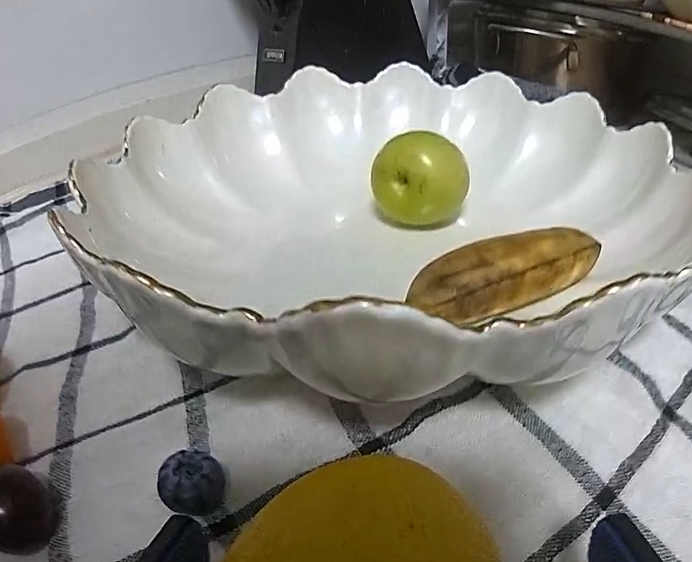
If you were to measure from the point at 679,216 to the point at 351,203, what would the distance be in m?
0.17

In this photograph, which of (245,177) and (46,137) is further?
(46,137)

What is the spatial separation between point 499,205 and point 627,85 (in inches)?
12.41

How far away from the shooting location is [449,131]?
32.0cm

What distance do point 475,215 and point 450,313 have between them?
114mm

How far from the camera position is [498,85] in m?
0.32

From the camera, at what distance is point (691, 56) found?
45.1 cm

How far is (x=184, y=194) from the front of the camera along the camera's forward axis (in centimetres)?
27.0

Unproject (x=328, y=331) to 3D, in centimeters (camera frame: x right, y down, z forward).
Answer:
(-0.4, 1.0, 10.6)

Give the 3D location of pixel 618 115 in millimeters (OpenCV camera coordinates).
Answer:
(278, -186, 476)

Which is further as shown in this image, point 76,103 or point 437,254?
point 76,103

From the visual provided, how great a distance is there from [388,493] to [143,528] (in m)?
0.09

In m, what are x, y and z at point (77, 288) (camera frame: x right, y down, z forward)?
(-0.147, -0.002, 0.259)

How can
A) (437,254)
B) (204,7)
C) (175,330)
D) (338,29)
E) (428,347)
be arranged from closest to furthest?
(428,347)
(175,330)
(437,254)
(338,29)
(204,7)

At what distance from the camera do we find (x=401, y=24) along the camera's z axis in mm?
456

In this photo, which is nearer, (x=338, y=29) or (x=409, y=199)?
(x=409, y=199)

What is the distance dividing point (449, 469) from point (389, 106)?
0.822ft

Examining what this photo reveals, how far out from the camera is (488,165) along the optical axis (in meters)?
0.31

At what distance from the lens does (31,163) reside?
434 mm

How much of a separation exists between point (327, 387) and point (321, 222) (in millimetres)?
153

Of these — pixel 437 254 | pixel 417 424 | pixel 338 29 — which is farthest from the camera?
pixel 338 29

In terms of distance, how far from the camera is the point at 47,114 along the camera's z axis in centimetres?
43.6

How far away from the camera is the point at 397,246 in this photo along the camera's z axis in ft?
0.82
